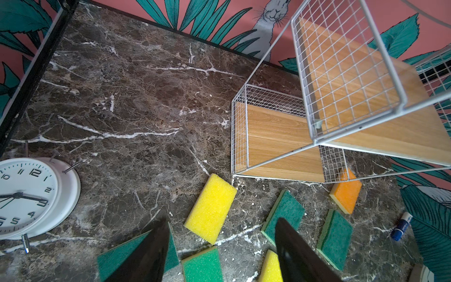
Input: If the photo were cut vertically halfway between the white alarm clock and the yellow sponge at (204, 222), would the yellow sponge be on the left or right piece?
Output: right
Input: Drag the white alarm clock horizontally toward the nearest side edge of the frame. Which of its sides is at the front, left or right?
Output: left
